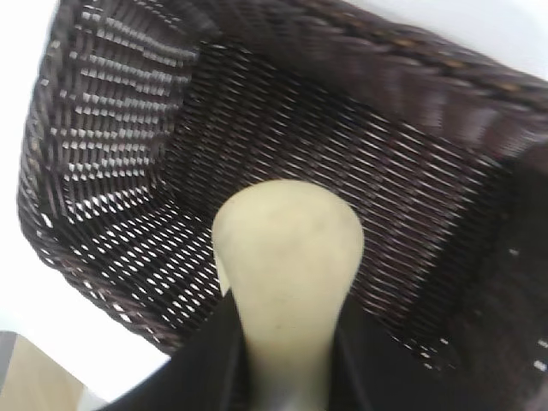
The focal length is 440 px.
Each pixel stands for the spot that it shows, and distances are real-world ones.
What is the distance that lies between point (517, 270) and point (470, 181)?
0.056 metres

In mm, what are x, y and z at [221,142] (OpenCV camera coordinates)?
(-39, -37, 298)

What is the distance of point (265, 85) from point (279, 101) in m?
0.014

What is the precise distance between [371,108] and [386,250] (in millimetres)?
87

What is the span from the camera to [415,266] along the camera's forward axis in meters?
0.269

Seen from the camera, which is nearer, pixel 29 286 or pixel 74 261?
pixel 74 261

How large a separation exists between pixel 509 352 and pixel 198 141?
217 mm

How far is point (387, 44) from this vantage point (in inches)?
6.53

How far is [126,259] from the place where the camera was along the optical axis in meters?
0.269

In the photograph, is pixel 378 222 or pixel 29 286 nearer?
pixel 378 222

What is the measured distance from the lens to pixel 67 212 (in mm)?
266

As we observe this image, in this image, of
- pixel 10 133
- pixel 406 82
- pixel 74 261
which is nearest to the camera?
pixel 406 82

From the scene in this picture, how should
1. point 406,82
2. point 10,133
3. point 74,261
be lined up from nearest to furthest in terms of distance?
point 406,82, point 74,261, point 10,133

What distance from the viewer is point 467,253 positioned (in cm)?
25.9

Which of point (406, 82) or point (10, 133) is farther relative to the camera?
point (10, 133)

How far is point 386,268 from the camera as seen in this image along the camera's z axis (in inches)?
10.76

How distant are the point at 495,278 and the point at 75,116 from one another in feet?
0.809

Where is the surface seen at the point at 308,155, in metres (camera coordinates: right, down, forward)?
(0.019, -0.027, 0.280)

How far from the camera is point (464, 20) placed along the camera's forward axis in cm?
25.3

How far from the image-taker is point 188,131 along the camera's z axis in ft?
1.001

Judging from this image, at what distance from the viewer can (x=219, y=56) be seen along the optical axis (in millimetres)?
290

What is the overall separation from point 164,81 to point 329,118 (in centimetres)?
10.9

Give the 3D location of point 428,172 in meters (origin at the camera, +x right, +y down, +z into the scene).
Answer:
(0.087, -0.015, 0.261)
